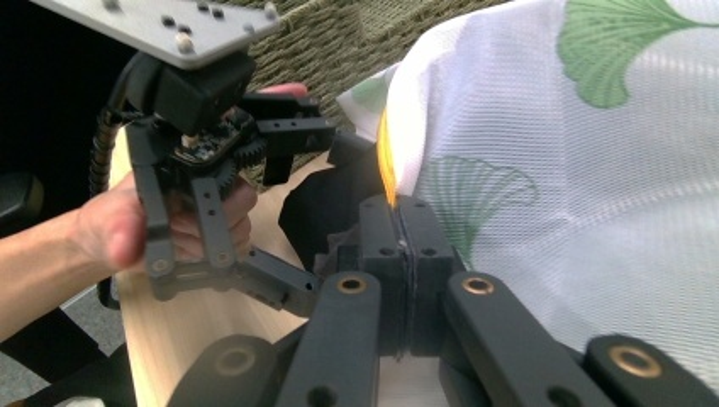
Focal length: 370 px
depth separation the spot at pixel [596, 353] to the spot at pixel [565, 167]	5.9 cm
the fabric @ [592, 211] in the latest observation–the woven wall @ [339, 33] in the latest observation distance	24.9 cm
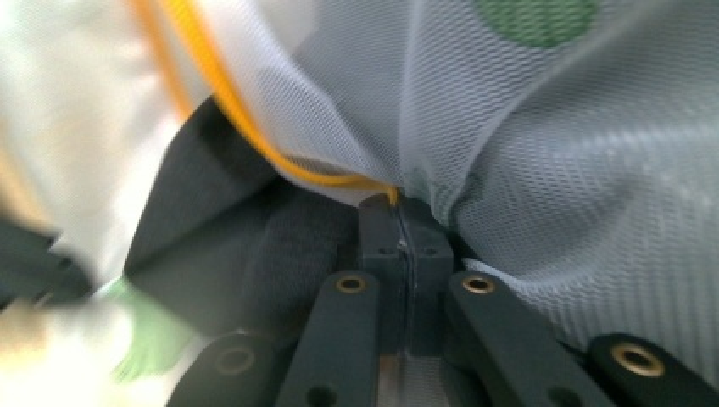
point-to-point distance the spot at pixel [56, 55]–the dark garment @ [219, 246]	14.6 cm
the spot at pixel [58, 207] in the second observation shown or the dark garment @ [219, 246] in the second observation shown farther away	the spot at pixel [58, 207] in the second observation shown
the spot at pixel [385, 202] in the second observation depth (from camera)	10.9 cm
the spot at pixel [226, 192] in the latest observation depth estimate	15.0 cm
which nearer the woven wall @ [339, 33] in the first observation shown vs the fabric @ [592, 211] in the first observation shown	the fabric
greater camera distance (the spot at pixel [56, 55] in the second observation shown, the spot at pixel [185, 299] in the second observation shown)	the spot at pixel [56, 55] in the second observation shown
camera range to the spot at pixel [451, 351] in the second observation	7.2 cm
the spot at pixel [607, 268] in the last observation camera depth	6.2 cm
